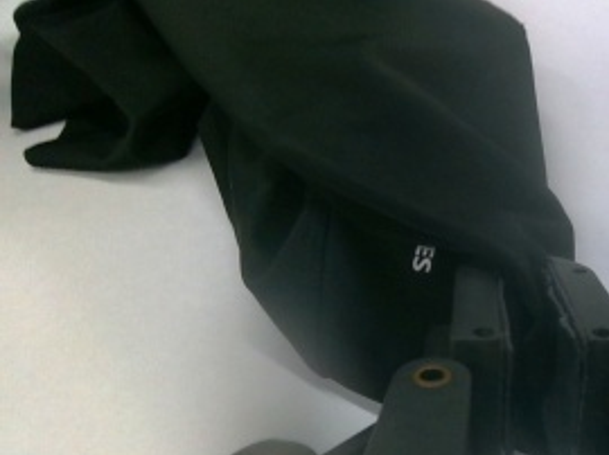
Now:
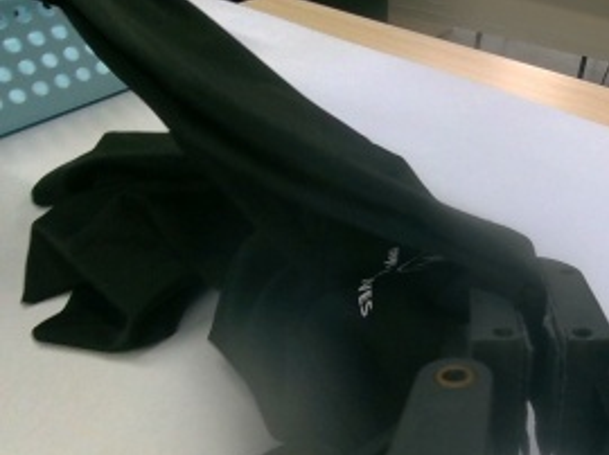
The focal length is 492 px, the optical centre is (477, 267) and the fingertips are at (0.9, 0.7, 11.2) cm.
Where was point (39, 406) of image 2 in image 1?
[38, 226]
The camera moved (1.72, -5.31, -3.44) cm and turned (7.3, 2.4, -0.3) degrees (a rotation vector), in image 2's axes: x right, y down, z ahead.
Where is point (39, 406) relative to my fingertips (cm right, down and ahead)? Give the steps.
Same point in image 1: (38, 226)
Lens distortion: small
Corrected for the turn = (38, 226) rotated by (-7.3, -2.4, 0.3) degrees = (1, 286)
Shift in y = 286 - 406 = -120 px
Pixels from centre = 286 - 267 = 19 px
Depth = (focal length × move down - pixels from centre × move ahead) / shift = (492 × (-5.31) - 19 × (-3.44)) / (-120) = (-2612.52 - (-65.36)) / (-120) = -2547.16 / (-120) = 21.2 cm
Right of the camera ≈ -19.1 cm
Down from the camera ≈ 6.1 cm
From the fingertips = (right, down, depth) - fingertips = (-19.1, 6.1, 21.2) - (0.9, 0.7, 11.2) = (-20.0, 5.4, 10.0) cm
Between the fingers? no
